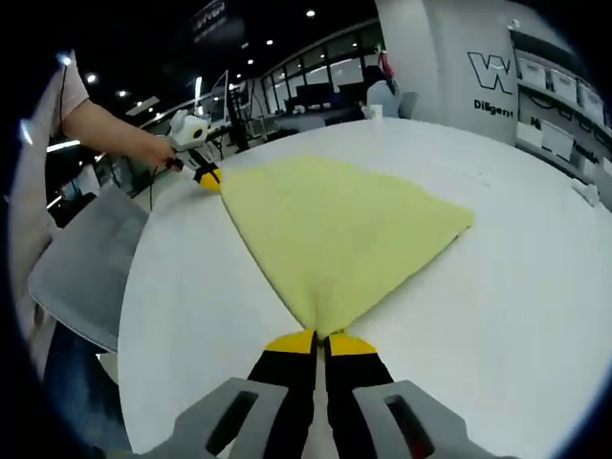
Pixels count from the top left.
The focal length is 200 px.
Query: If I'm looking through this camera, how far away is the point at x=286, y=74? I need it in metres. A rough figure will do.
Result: 4.45
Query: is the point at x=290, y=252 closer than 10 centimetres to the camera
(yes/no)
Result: No
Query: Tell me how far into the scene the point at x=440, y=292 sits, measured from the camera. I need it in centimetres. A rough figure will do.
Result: 13
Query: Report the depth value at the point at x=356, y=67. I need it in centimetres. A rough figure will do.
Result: 285
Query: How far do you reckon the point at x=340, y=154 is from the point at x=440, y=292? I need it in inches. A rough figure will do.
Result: 15
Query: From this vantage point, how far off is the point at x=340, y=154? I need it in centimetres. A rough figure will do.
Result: 43
